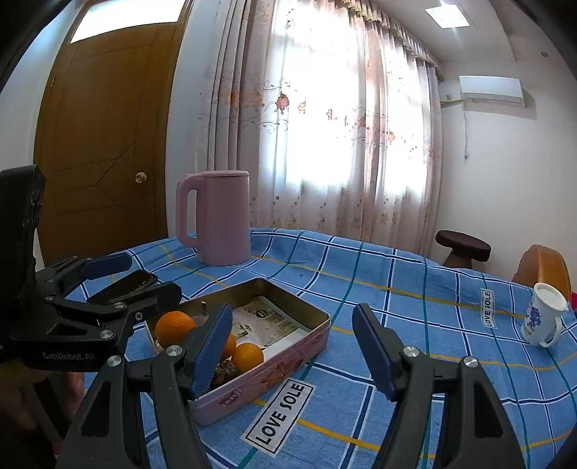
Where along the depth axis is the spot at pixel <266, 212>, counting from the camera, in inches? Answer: 46.5
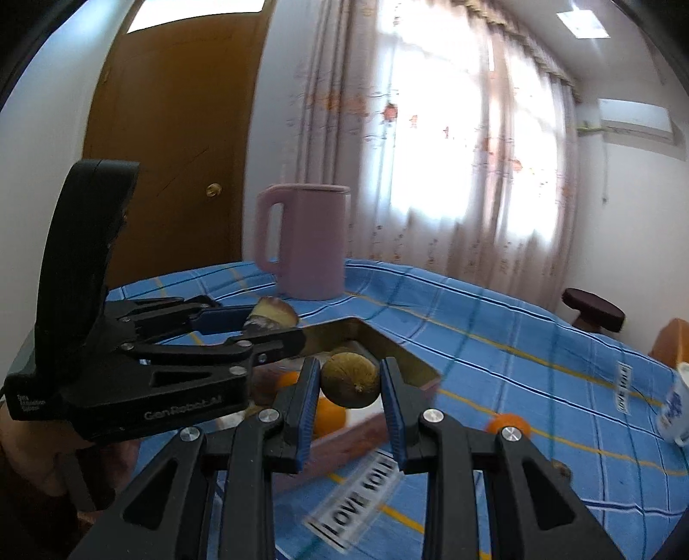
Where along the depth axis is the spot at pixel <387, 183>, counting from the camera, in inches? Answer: 42.5
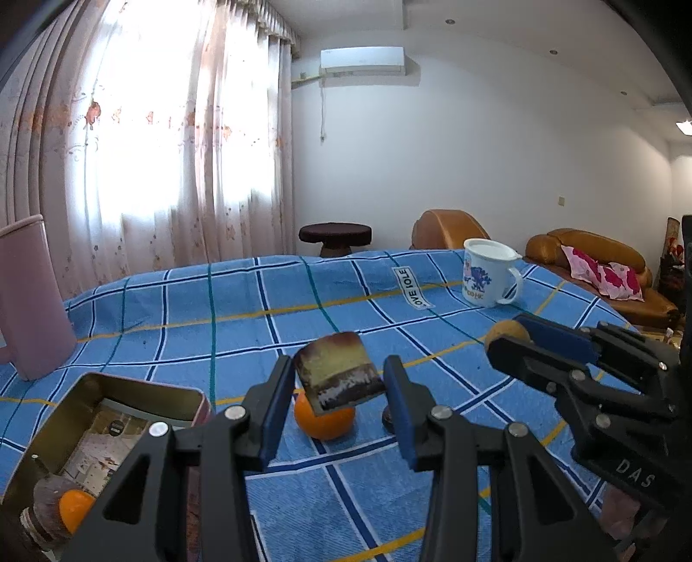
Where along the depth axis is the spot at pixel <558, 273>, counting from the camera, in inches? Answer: 64.5
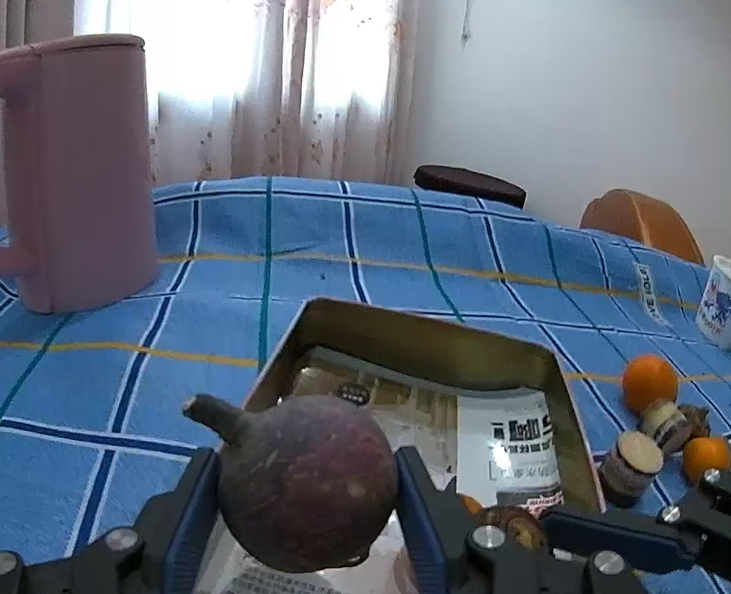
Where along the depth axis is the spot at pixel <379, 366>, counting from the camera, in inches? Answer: 10.0
